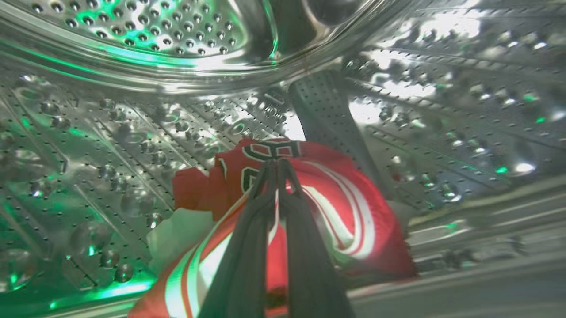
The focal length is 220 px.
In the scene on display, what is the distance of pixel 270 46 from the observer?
0.957 feet

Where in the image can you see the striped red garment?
(336, 207)

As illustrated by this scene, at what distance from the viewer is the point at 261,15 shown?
26.1cm

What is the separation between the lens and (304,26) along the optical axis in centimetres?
27.6

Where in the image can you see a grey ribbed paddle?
(323, 110)
